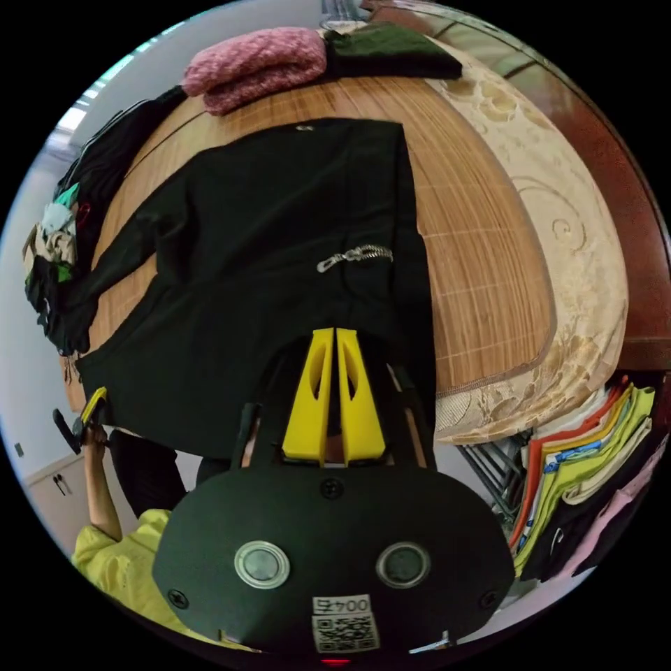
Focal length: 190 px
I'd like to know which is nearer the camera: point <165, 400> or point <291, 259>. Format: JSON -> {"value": "point <291, 259>"}
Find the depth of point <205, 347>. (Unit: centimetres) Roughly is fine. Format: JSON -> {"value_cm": 30}
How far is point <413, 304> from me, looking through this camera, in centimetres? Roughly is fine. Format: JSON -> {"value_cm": 25}
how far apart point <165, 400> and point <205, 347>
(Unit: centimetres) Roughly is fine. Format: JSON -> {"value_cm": 20}
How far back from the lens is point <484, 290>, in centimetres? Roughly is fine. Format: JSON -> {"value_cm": 24}
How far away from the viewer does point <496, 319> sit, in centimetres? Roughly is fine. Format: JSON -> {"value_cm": 24}
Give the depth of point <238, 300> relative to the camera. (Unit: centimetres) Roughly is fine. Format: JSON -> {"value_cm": 28}
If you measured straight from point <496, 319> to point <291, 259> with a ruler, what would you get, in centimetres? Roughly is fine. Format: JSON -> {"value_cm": 33}
